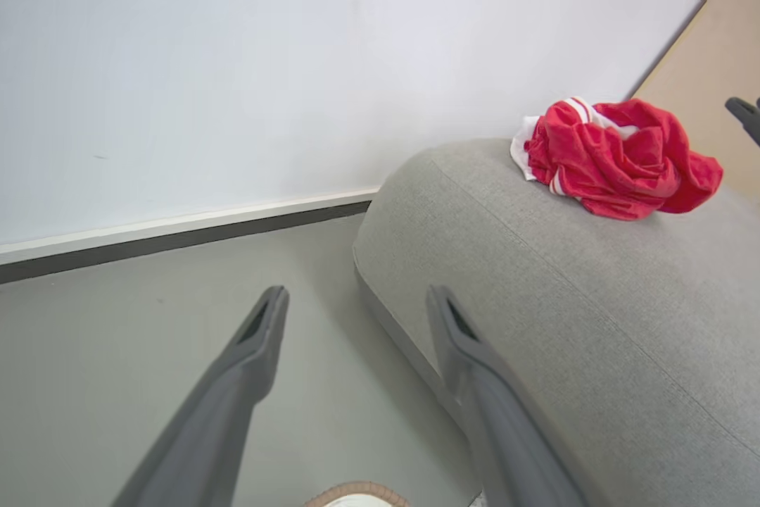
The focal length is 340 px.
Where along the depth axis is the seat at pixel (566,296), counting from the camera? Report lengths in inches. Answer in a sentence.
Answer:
The seat at pixel (566,296) has a depth from the camera of 14.3 in.
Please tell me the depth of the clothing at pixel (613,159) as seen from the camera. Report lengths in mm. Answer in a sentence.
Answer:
The distance between the lens and the clothing at pixel (613,159) is 400 mm.
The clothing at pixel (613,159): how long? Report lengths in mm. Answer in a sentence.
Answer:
Tip to tip, the clothing at pixel (613,159) measures about 218 mm.
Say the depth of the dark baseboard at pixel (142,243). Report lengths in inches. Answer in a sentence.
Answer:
Relative to the camera, the dark baseboard at pixel (142,243) sits at a depth of 23.5 in.
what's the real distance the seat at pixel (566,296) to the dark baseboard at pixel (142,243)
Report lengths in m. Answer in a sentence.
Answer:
Measured in 3D, the distance from the seat at pixel (566,296) to the dark baseboard at pixel (142,243) is 0.643 m.
